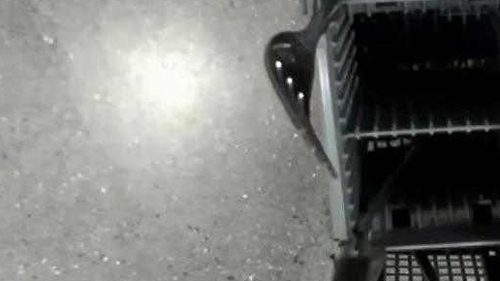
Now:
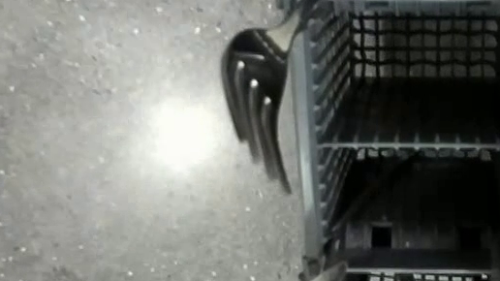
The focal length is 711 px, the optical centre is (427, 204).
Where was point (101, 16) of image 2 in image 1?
out of view
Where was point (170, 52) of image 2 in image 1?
out of view
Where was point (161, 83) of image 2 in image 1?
out of view
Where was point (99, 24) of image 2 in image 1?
out of view
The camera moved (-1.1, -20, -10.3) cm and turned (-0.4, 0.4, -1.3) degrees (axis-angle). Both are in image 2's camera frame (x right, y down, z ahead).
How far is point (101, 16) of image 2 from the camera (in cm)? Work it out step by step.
Same point in image 1: out of view, so can't triangulate
Estimated depth ~ 36.9 cm
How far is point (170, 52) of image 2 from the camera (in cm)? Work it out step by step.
Same point in image 1: out of view, so can't triangulate
Estimated depth ~ 37.8 cm
